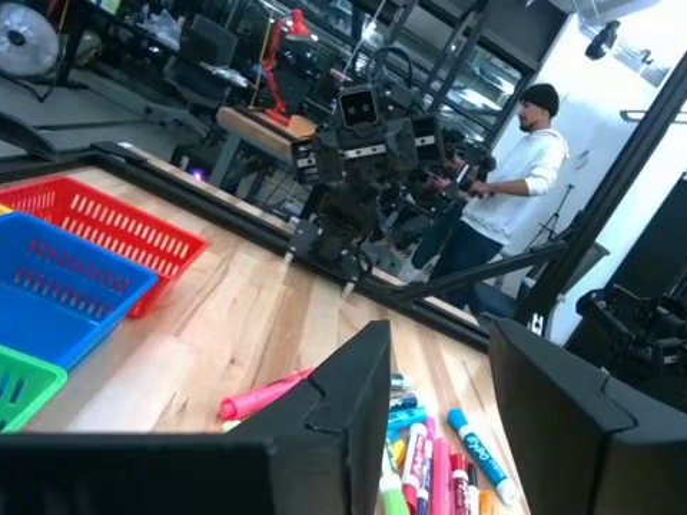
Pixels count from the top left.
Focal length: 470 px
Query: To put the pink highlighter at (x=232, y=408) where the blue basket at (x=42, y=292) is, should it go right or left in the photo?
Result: left
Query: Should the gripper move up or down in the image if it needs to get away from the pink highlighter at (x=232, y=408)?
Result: up
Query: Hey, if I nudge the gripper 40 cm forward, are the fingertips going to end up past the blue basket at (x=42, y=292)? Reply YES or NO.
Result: YES
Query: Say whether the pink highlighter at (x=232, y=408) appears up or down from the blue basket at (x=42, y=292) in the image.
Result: down
